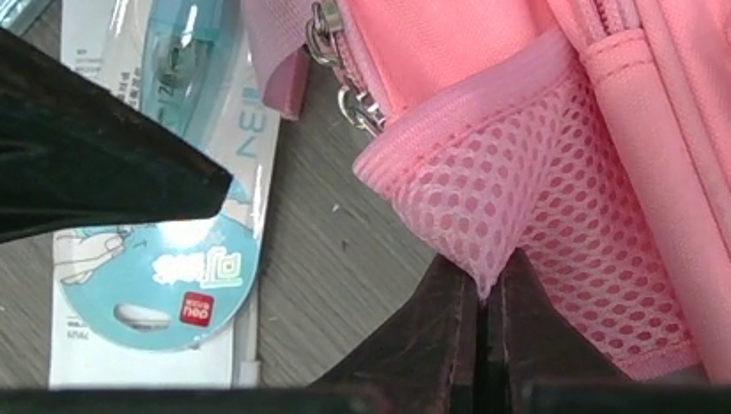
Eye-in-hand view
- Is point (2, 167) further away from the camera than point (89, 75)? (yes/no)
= No
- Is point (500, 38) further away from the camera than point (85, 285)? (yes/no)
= No
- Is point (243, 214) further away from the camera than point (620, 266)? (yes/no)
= Yes
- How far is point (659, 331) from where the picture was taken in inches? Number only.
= 5.4
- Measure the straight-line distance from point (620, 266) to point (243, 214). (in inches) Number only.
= 7.5
